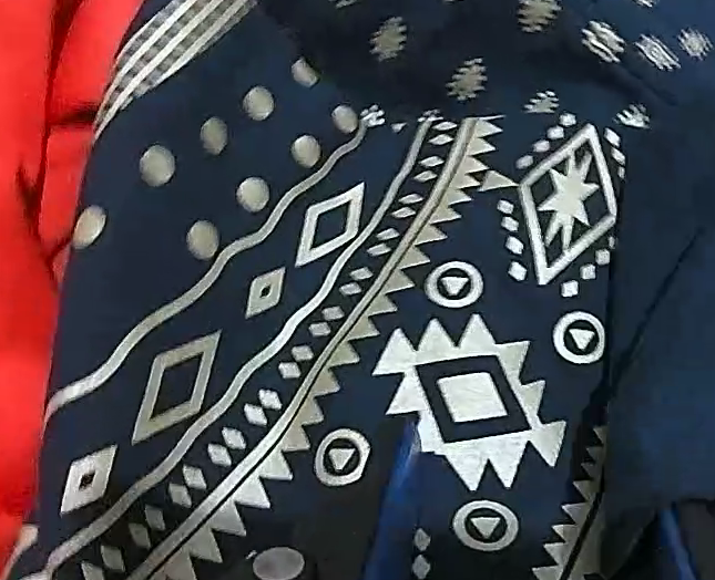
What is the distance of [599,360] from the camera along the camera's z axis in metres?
0.120

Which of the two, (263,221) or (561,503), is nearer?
(561,503)

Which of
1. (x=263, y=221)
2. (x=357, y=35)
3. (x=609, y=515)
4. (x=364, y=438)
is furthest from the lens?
(x=357, y=35)

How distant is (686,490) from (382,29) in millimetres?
131

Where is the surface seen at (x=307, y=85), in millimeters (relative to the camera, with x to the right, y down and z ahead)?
(-14, -50, 163)

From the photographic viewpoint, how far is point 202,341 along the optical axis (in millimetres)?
127

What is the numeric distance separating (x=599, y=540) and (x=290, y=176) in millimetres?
99

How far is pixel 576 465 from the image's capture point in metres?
0.110

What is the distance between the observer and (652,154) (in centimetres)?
14.0

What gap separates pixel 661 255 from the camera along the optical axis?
0.125 m

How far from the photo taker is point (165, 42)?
0.453 feet

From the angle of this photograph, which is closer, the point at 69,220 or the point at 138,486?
the point at 138,486

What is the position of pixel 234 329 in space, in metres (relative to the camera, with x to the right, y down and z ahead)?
(-0.024, 0.008, 0.132)

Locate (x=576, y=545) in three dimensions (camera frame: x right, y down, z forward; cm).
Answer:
(3.5, 4.3, 10.3)

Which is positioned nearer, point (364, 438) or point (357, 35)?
point (364, 438)

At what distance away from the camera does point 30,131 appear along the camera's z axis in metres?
0.133

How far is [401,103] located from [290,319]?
0.228ft

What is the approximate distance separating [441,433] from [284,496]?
3.0 centimetres

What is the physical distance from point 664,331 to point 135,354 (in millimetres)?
95

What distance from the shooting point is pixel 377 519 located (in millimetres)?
92

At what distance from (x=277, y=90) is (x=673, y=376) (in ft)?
0.352

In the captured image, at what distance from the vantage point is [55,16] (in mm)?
141

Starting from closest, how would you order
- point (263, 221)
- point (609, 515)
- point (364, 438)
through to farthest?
point (609, 515), point (364, 438), point (263, 221)
